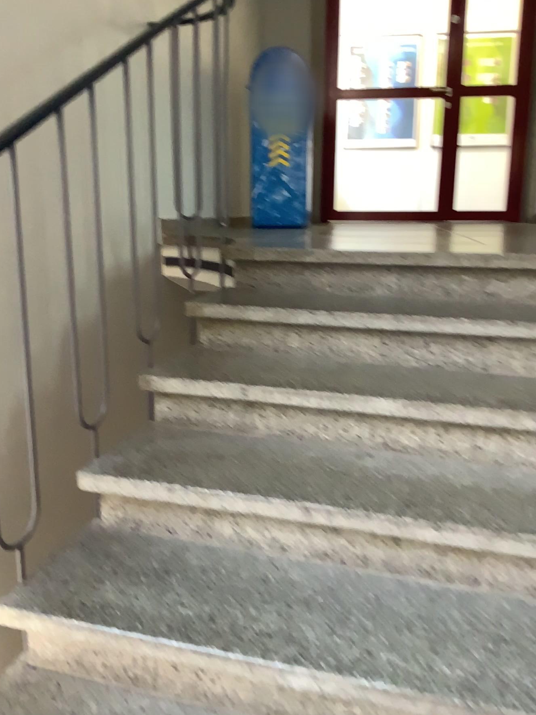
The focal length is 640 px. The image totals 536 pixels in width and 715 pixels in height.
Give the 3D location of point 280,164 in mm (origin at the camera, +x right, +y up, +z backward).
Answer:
(81, 1238, -4072)

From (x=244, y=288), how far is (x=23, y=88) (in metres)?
0.94

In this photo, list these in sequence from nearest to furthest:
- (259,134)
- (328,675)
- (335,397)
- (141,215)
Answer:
(328,675), (335,397), (141,215), (259,134)

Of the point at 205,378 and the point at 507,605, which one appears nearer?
the point at 507,605

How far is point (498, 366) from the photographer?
178 centimetres

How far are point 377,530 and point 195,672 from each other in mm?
470

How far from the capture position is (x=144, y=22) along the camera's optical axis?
267cm

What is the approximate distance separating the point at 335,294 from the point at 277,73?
2.37 metres

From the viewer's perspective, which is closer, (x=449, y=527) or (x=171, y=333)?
(x=449, y=527)

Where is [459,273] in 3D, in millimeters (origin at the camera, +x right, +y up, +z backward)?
(637, 281, -2127)

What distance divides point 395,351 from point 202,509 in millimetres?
761

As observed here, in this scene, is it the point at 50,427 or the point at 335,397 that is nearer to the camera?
the point at 335,397

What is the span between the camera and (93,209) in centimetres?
214

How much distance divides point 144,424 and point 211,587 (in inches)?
26.4

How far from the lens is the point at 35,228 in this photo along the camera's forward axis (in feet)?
6.52

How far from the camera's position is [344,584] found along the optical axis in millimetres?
1397

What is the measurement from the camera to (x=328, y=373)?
1.84 m

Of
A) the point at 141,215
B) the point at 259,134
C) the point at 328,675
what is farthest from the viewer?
the point at 259,134

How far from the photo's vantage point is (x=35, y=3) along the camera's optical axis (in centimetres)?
188

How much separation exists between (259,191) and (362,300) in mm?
2377

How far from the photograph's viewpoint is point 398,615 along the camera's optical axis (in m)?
1.30

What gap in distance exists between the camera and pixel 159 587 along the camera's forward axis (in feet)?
4.55

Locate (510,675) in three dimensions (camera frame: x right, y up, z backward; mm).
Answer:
(423, -554, -1136)
